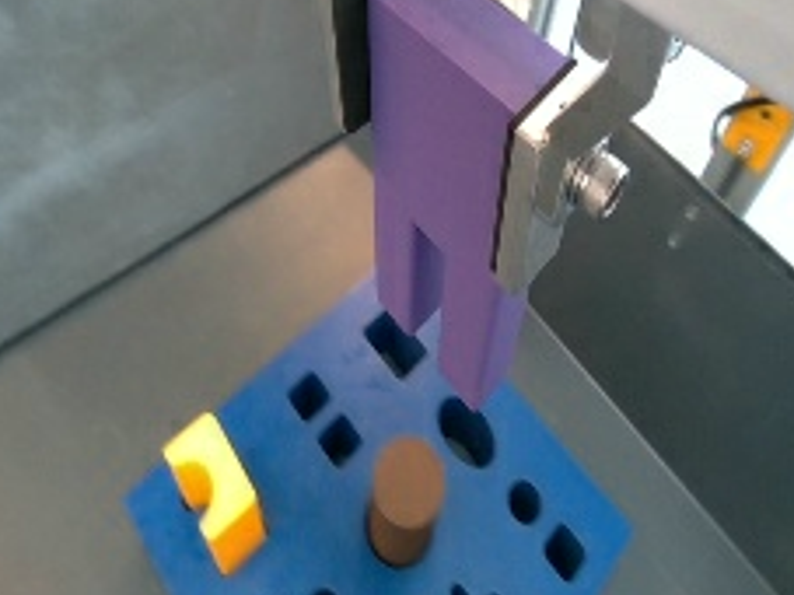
(1) Can you tell whether the purple block at 452,71 is farther from the camera or closer to it than the yellow block at 211,474? Format: JSON
Solution: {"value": "closer"}
(2) Which way in the image, up or down, should the robot move the brown cylinder to put it at the purple block at 452,71? Format: JSON
Solution: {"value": "up"}
(3) i need to know: does the purple block at 452,71 go farther from the camera or closer to the camera when it's moved to the brown cylinder? Format: JSON
Solution: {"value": "farther"}
(4) Should the yellow block at 211,474 be slid right or left to be centred horizontally, assuming the camera doesn't move? Format: JSON
Solution: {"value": "right"}
(5) In the camera image, is the purple block at 452,71 up or down from the yellow block at 211,474? Format: JSON
Solution: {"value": "up"}
(6) If the fingers spread to 2 cm, is the brown cylinder narrow enough for them? Format: JSON
Solution: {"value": false}
(7) which direction does the brown cylinder need to be dragged to reach the yellow block at 211,474, right or left? Format: JSON
Solution: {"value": "left"}
(8) Which side of the yellow block at 211,474 is the purple block at 452,71 on in the image, left or right? Format: JSON
Solution: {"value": "right"}
